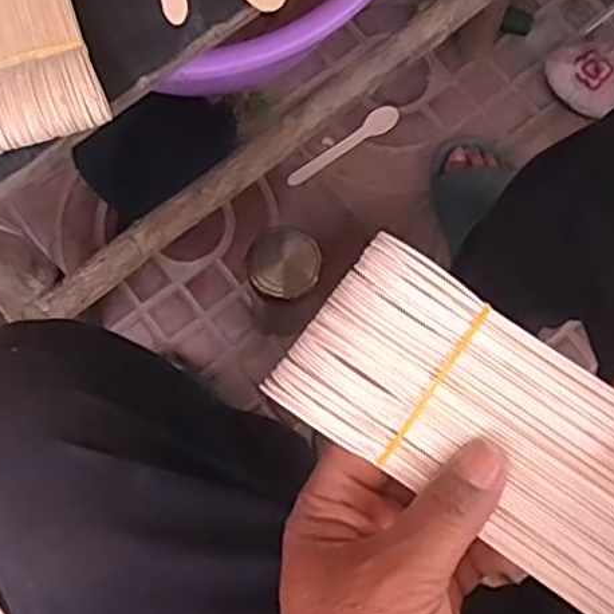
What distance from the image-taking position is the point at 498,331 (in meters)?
0.28

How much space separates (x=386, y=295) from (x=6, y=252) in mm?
384

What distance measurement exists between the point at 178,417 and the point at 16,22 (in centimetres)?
25.4

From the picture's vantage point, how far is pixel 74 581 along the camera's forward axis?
366 mm

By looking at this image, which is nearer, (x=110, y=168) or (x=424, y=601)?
(x=424, y=601)

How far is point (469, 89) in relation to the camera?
0.94 m

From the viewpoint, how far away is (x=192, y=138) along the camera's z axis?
0.92m

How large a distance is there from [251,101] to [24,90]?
0.53 meters

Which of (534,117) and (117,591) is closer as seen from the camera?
(117,591)

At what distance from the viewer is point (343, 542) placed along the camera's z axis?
0.26 metres

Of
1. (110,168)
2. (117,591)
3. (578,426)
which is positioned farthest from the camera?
(110,168)

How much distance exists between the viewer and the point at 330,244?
883mm

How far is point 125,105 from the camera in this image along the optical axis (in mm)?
458

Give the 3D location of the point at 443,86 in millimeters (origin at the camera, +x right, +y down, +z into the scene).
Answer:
(171, -277, 944)

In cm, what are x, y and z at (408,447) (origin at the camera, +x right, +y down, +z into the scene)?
(3.6, 5.0, 27.7)

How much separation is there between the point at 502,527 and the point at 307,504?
2.69 inches

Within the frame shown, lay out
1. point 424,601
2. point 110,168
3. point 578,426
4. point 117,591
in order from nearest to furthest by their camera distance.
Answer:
point 424,601
point 578,426
point 117,591
point 110,168

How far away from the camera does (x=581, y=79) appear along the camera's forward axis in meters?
0.90

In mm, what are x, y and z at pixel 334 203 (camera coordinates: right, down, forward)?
(33, -125, 905)

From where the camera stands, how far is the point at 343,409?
0.27 meters

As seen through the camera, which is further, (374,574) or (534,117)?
(534,117)

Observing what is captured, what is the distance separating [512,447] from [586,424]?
0.088 feet

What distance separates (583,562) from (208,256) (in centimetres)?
66.4
